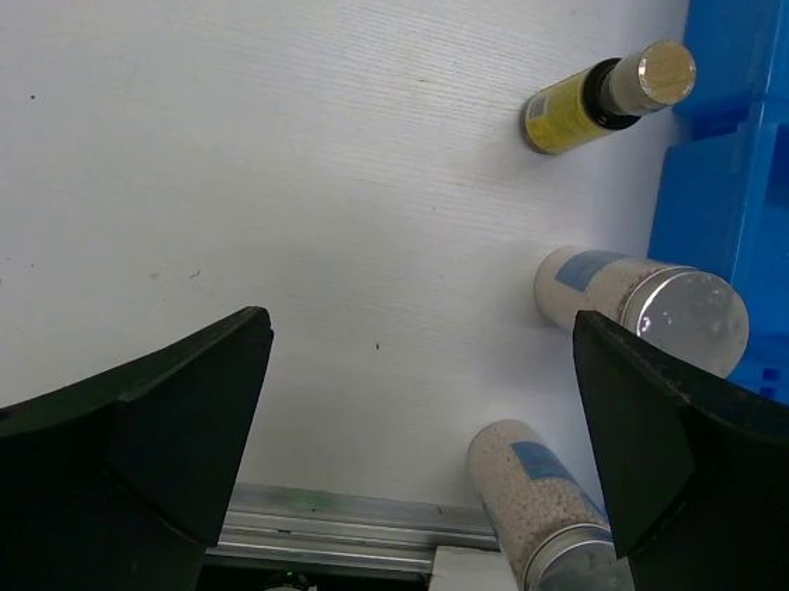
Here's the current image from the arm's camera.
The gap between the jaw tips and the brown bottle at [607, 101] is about 180mm.
